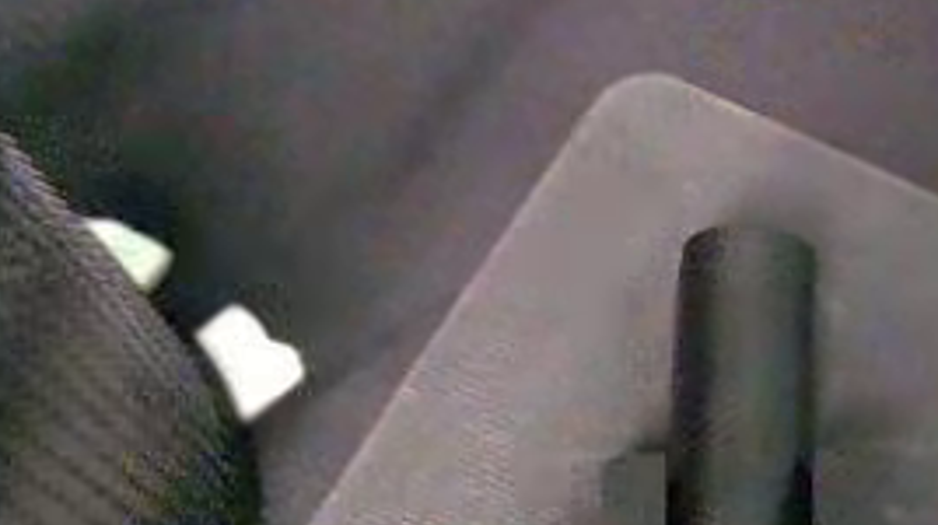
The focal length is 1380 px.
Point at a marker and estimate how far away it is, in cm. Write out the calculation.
Position in the image: (747, 428)
Edges: (669, 501), (809, 504)
Size in the image = √((809 − 669)² + (504 − 501)²) = 140 px
Actual size ≈ 1.6 cm
Distance from the camera = focal length × actual size / size in the image = 1380 × 1.6 / 140 = 15.8 cm
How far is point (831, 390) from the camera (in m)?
0.196
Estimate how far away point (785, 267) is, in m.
0.178
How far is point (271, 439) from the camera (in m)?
0.192
